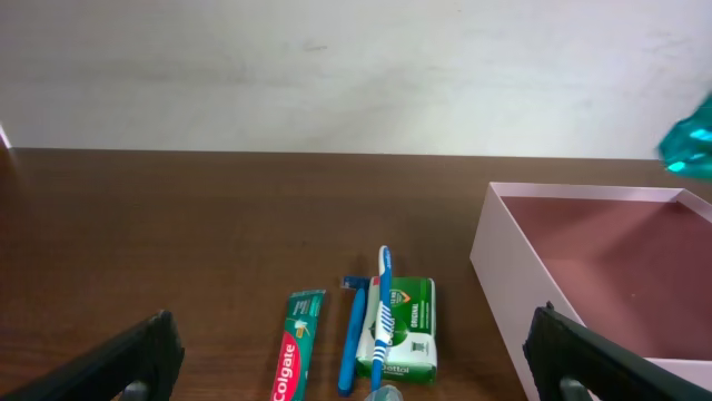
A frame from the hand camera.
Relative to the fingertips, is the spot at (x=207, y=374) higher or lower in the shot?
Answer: Lower
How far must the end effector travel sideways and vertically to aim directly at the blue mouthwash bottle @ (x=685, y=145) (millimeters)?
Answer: Right by 223 millimeters, up by 0 millimeters
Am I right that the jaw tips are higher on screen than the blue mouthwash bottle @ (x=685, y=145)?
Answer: No
